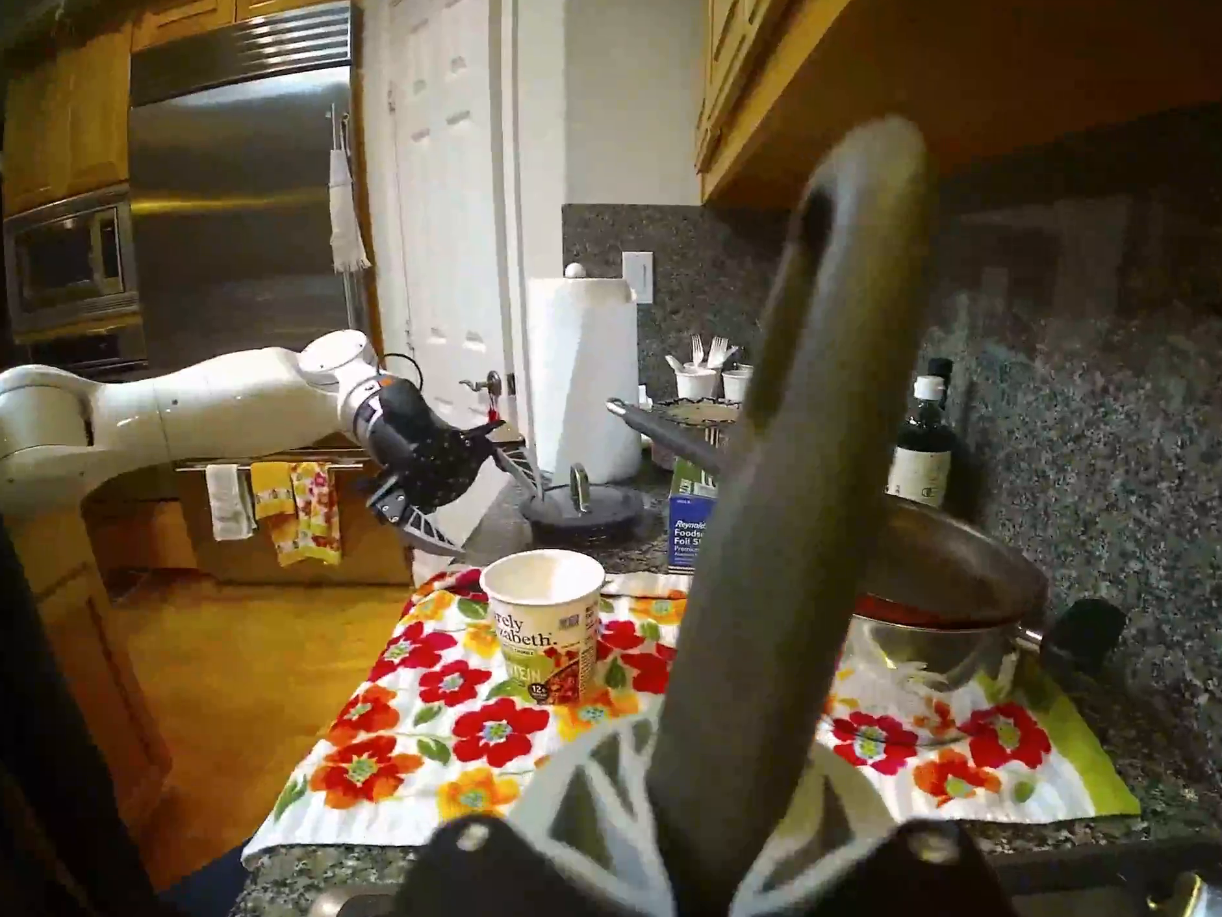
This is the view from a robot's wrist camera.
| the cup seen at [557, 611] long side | 12cm |
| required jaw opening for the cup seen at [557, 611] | 7cm |
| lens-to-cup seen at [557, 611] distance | 43cm |
